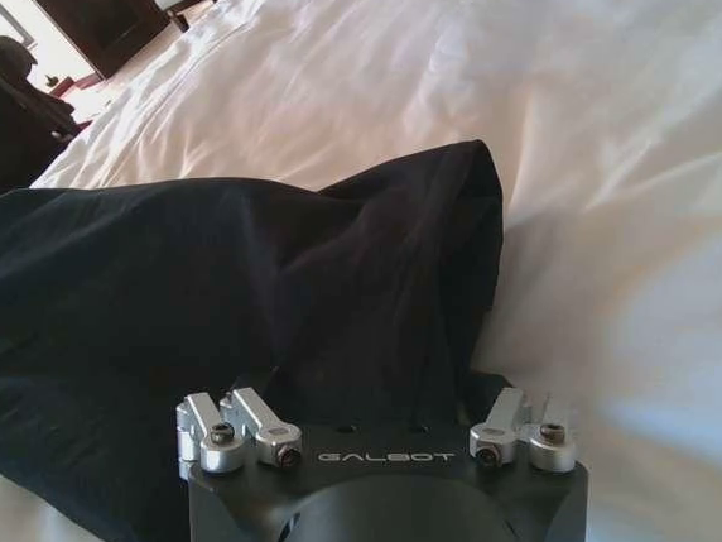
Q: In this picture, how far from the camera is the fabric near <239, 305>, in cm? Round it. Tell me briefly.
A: It's roughly 24 cm from the lens.
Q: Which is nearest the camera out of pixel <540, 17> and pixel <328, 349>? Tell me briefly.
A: Pixel <328, 349> is closer.
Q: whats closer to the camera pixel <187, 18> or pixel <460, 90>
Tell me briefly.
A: Pixel <460, 90>.
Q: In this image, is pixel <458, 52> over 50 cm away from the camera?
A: No
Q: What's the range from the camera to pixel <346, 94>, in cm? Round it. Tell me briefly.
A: Somewhere near 37 cm.
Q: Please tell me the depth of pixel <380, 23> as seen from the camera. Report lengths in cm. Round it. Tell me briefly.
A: Roughly 41 cm.
